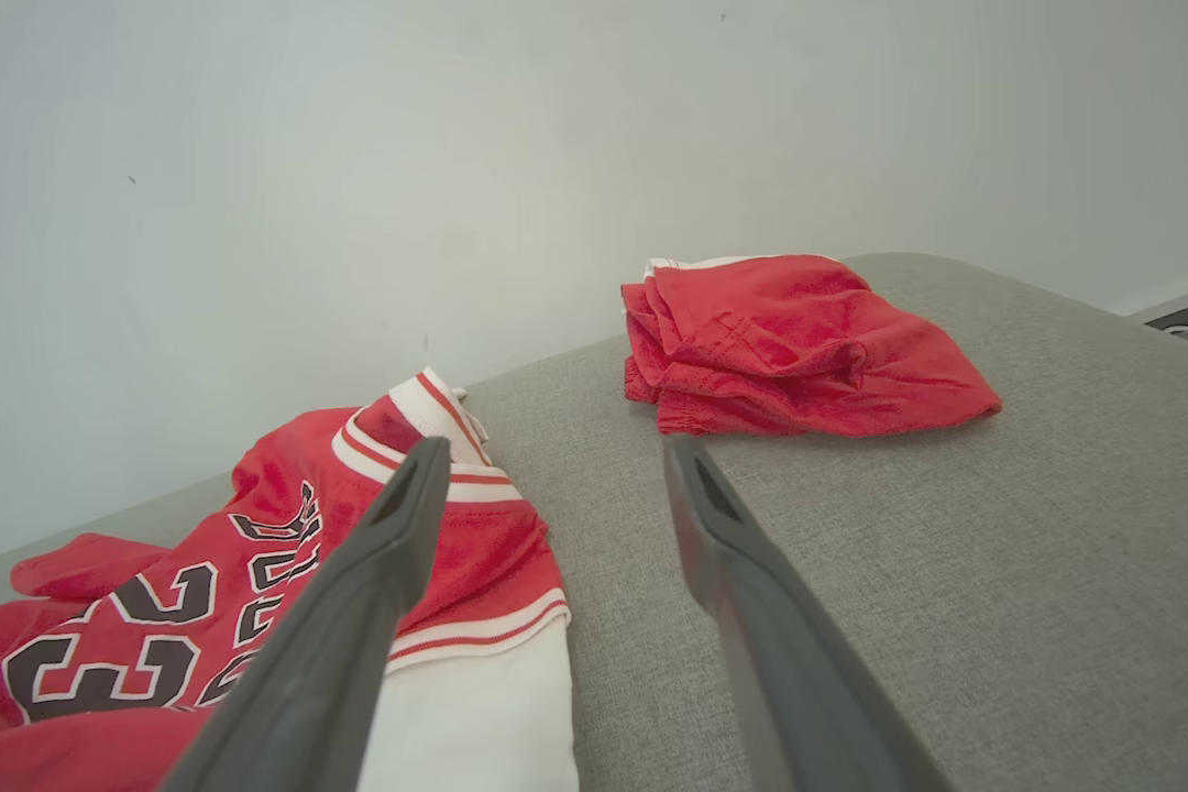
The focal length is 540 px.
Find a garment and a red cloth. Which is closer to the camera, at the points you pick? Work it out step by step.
Garment: pixel (55, 694), depth ≈ 20.8 cm
Red cloth: pixel (774, 350), depth ≈ 24.0 cm
Depths: 20.8 < 24.0
Closer: garment
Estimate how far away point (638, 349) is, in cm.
28.9
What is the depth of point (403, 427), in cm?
21.9
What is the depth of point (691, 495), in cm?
9.0
